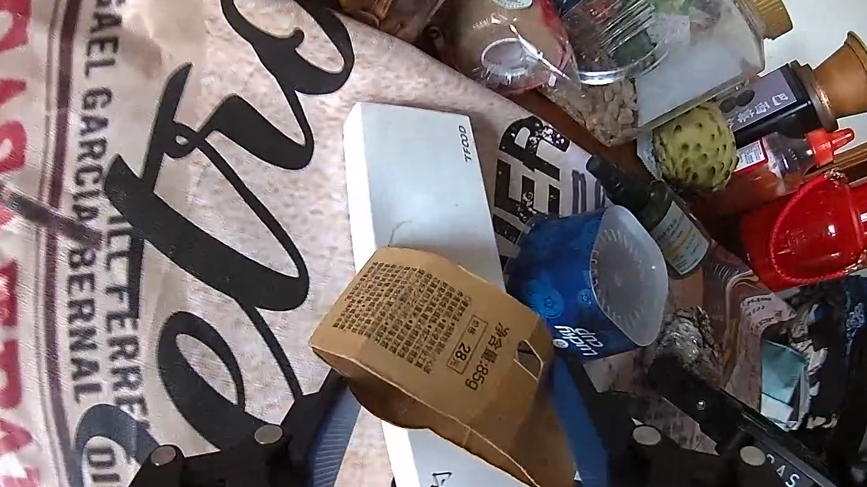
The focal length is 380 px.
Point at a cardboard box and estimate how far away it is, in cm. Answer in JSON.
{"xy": [431, 347], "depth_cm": 9.2}
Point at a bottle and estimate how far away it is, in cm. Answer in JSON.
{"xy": [683, 241], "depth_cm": 18.6}
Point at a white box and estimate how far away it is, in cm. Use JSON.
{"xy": [414, 173], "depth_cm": 13.0}
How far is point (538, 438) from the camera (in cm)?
9.5
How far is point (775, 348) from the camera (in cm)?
102.5
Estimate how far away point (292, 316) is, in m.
0.113
